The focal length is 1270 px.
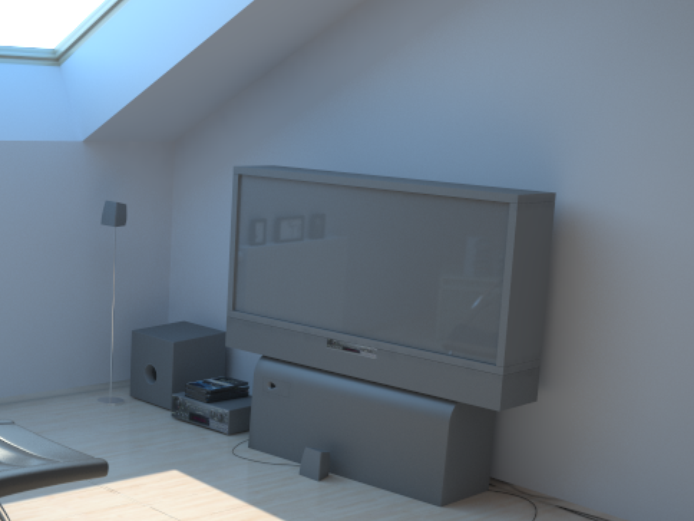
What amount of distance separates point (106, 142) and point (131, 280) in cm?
86

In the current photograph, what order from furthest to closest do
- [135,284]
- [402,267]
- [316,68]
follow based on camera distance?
1. [135,284]
2. [316,68]
3. [402,267]

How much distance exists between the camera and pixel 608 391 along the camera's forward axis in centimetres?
576

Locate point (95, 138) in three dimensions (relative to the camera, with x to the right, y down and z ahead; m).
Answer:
(-1.46, -0.71, 7.32)

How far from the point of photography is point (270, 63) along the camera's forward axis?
278 inches

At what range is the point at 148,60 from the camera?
6.82 meters

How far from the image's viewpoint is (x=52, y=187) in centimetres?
718

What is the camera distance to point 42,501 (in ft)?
18.0

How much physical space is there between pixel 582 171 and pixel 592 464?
1311mm

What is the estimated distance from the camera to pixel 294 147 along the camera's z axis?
7.06 meters

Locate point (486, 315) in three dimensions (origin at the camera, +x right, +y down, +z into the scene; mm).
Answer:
(610, 242, 5692)

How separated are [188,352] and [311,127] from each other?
147 centimetres

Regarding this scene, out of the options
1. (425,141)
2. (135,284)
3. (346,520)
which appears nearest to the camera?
(346,520)

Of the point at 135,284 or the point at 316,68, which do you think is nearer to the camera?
the point at 316,68

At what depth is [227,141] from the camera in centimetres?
745

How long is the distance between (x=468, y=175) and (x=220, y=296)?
198 cm

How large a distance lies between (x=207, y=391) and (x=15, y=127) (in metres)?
1.83

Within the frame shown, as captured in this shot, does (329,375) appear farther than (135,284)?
No

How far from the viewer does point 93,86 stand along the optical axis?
23.6 ft

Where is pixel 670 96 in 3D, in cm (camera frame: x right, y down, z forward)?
(133, -67, 550)

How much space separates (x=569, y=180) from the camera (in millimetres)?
5848

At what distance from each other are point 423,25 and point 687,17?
55.2 inches
